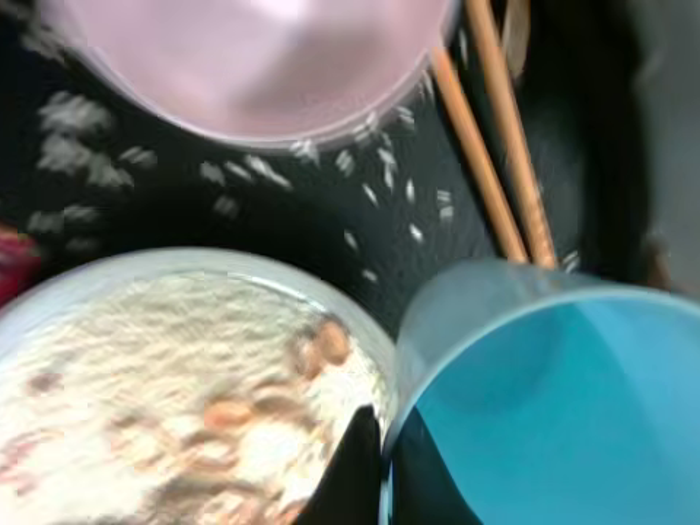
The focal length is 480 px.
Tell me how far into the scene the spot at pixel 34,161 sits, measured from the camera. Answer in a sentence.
The distance from the camera to the spot at pixel 34,161 is 0.183 m.

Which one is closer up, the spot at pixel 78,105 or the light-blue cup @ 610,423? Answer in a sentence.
For the spot at pixel 78,105 versus the light-blue cup @ 610,423, closer to the camera is the light-blue cup @ 610,423.

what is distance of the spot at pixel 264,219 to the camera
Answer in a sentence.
The camera depth at the spot at pixel 264,219 is 0.197 m.

